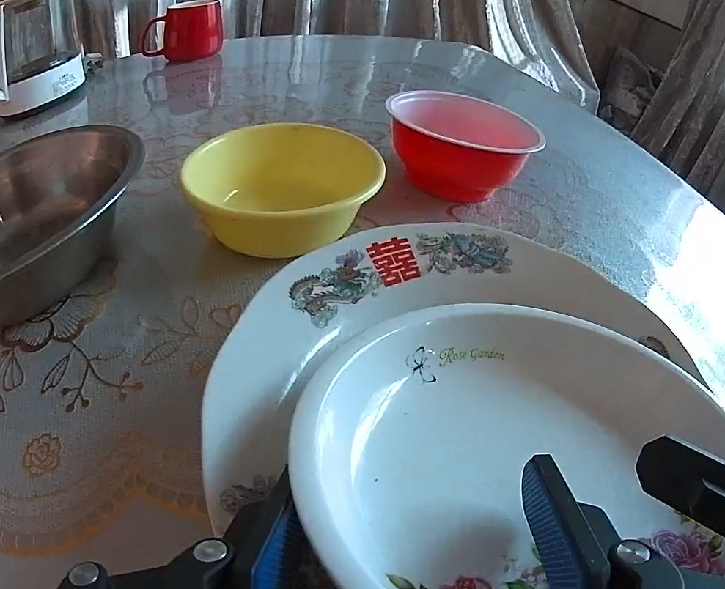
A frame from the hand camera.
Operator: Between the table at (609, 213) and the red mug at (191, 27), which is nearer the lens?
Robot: the table
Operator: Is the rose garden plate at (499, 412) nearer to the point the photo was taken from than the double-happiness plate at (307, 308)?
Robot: yes
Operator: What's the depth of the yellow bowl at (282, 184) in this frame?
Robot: roughly 28.9 cm
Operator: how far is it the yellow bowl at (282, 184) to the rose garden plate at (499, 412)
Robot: roughly 20.9 cm
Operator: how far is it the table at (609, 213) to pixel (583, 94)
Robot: roughly 182.1 cm
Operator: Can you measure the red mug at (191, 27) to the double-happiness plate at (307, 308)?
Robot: roughly 57.0 cm
